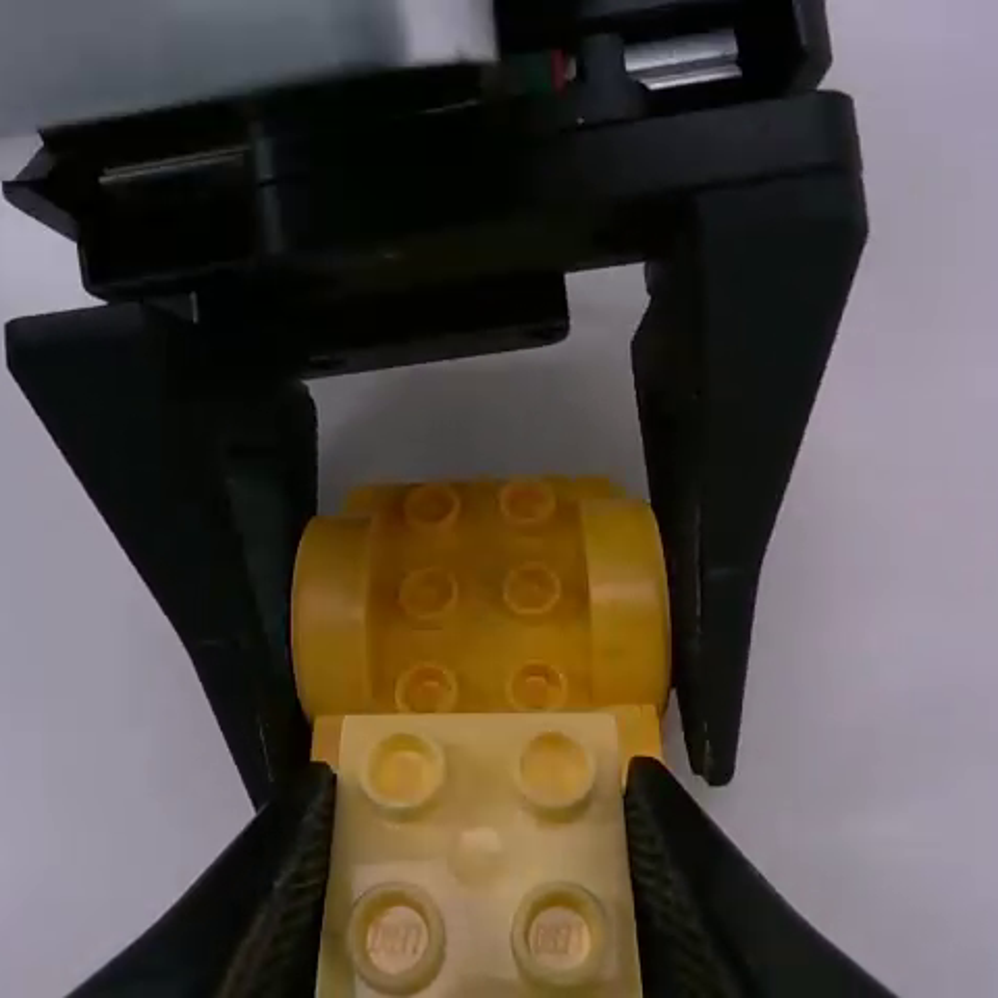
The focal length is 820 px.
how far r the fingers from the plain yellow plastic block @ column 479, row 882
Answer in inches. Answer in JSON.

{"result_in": 0.3}

